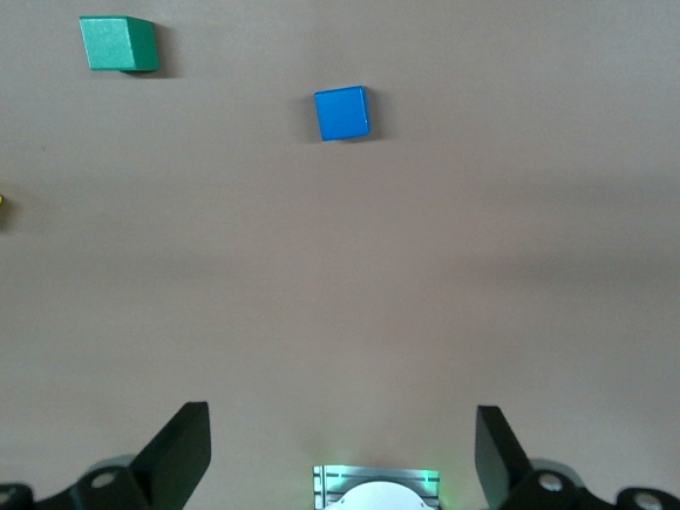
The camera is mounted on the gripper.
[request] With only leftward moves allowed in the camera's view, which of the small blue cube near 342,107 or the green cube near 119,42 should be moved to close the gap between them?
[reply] the small blue cube
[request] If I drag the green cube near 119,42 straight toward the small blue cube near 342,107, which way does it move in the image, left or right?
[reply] right
